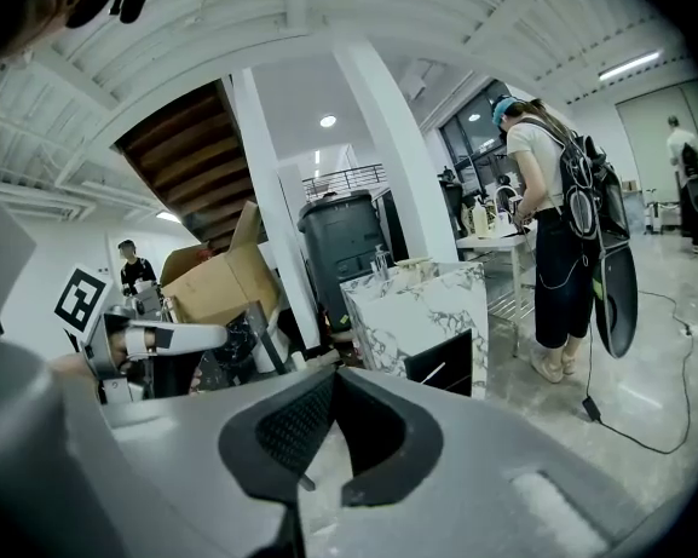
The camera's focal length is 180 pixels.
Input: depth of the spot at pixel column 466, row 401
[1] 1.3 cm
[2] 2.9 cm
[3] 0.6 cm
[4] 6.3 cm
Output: [4]
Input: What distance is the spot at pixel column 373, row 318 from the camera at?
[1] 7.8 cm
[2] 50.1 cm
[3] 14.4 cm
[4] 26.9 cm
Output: [2]
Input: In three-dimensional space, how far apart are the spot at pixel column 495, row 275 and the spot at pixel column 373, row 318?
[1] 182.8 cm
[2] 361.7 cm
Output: [1]
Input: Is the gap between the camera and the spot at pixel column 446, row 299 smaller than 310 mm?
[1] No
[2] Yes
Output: [1]
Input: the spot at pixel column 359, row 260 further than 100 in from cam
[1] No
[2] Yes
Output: [1]
